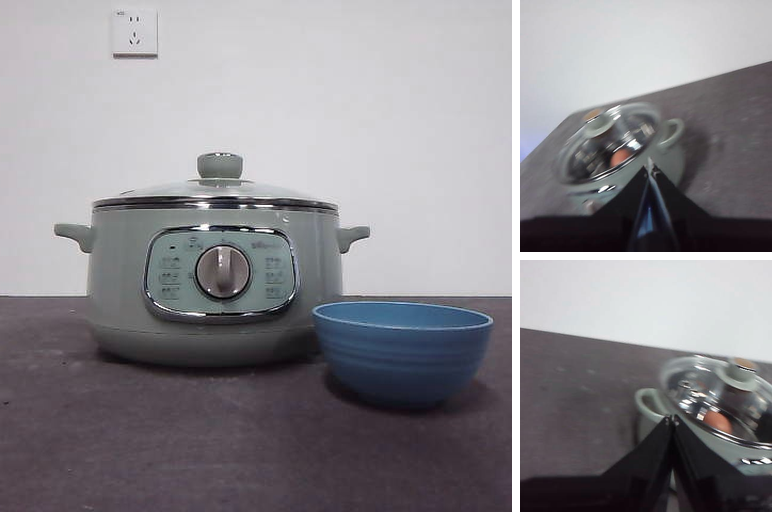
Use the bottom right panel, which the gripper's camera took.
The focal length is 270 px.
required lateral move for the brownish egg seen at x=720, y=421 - Right.
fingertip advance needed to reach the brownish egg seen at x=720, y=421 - 29.2 cm.
